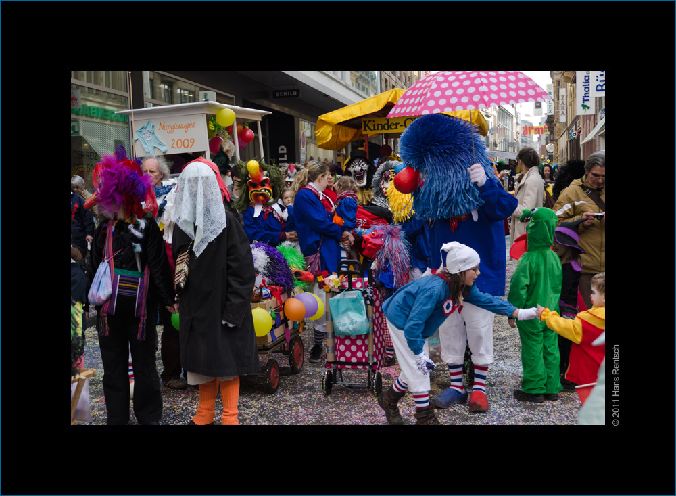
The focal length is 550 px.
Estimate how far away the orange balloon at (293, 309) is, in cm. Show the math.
Opposite edges: (294, 298), (294, 321)
Physical span: about 19.9 cm
Span in pixels = 321 - 298 = 23 px
Depth = focal length * physical span / span in pixels = 550 * 19.9 / 23 = 475.9 cm
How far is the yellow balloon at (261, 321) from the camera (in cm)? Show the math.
Opposite edges: (258, 307), (263, 336)
Physical span: about 23.1 cm
Span in pixels = sqrt((263 - 258)^2 + (336 - 307)^2) = 29 px
Depth = focal length * physical span / span in pixels = 550 * 23.1 / 29 = 438.1 cm
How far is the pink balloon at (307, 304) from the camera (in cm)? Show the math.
Opposite edges: (302, 292), (313, 315)
Physical span: about 22.4 cm
Span in pixels = sqrt((313 - 302)^2 + (315 - 292)^2) = 25 px
Depth = focal length * physical span / span in pixels = 550 * 22.4 / 25 = 492.8 cm
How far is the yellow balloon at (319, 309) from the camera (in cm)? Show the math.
Opposite edges: (312, 293), (314, 320)
Physical span: about 24.5 cm
Span in pixels = sqrt((314 - 312)^2 + (320 - 293)^2) = 27 px
Depth = focal length * physical span / span in pixels = 550 * 24.5 / 27 = 499.1 cm
